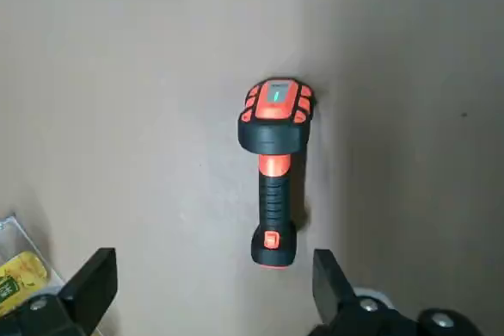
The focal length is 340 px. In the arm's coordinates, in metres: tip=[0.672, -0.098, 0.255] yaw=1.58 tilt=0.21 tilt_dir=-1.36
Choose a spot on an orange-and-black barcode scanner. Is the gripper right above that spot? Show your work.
Orange-and-black barcode scanner: at (274, 166)
Going straight down, the gripper lands at: (266, 165)
Error right in the picture ~ 0.009 m
Error up in the picture ~ 0.000 m
Picture right, in the arm's axes = (cos(yaw), sin(yaw)) = (cos(1.58), sin(1.58)) = (-0.009, 1.000)
Picture up, in the arm's axes = (-sin(yaw), cos(yaw)) = (-1.000, -0.009)
Move = error right * picture right + error up * picture up = 0.009 * (-0.009, 1.000) + 0.000 * (-1.000, -0.009) = (0.000, 0.009) m
New position = tip + move = (0.672, -0.098) + (0.000, 0.009) = (0.672, -0.089) m
Distance to move = sqrt(0.000**2 + 0.009**2) = 0.009 m
Lined up (within 0.02 m)? 0.009 < 0.02, so yes
